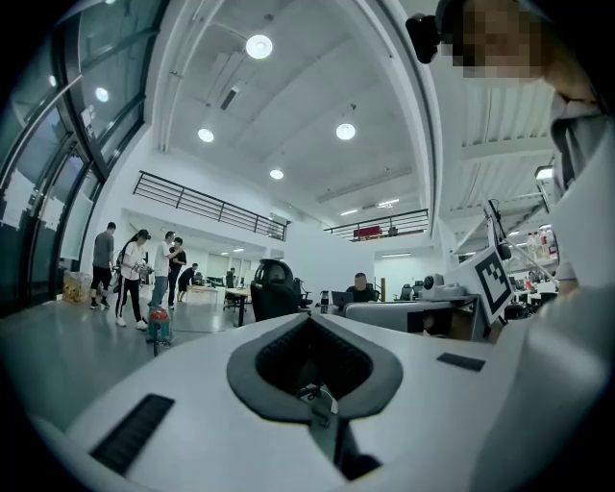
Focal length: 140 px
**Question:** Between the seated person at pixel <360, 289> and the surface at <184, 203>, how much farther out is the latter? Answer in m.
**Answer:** ~1.80 m

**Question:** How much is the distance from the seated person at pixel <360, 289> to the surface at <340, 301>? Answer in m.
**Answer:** ~0.53 m

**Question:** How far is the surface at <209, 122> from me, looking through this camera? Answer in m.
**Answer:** ~3.54 m

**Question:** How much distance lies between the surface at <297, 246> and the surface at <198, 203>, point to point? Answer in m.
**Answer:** ~4.19 m

